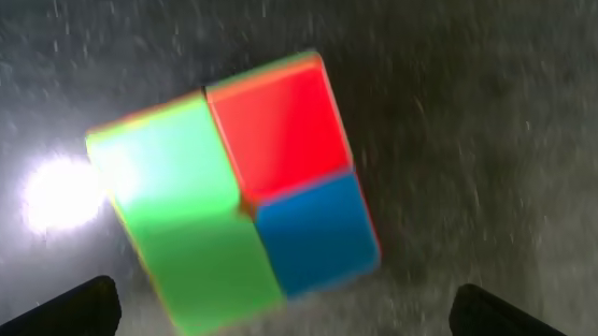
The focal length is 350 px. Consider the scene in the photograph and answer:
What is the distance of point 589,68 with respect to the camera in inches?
5.61

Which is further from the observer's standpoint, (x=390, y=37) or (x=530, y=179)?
(x=530, y=179)

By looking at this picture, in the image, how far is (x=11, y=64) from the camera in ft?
0.342

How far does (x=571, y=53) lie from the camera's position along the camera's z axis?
0.140m

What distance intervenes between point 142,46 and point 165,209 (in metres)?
0.061

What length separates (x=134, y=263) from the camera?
0.121m

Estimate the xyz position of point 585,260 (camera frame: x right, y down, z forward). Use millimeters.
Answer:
(126, 41, 158)

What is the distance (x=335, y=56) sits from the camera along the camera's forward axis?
123 mm

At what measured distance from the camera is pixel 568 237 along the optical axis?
0.507 ft

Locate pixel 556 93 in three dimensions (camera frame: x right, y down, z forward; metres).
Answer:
(0.101, -0.029, 0.142)

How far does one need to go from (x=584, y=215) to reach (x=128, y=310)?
189mm

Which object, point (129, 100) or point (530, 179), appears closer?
point (129, 100)

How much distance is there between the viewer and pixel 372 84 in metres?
0.127

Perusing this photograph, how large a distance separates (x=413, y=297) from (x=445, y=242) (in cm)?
2.7

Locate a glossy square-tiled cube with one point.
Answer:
(239, 187)

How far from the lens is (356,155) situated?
13.0 cm

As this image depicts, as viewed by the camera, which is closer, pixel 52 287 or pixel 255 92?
pixel 255 92
